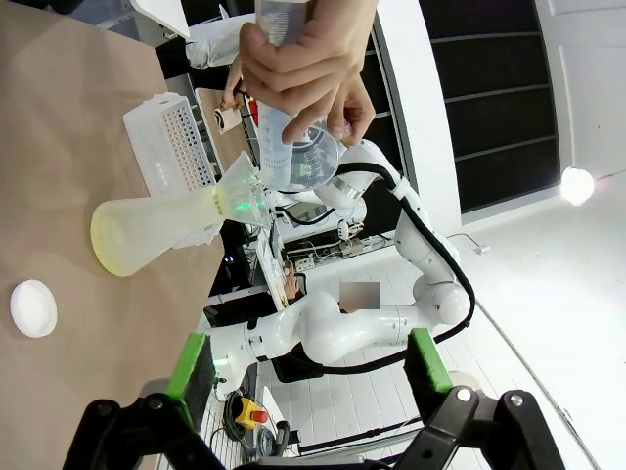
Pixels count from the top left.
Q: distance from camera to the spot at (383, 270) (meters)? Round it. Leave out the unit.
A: 4.58
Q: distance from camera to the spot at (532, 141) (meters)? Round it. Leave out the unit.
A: 4.71
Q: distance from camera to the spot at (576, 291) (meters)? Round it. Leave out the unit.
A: 3.12
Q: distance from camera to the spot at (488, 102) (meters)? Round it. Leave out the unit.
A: 4.37
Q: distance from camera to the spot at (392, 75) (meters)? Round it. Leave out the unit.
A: 4.07
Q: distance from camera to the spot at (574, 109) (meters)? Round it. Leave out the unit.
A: 4.14
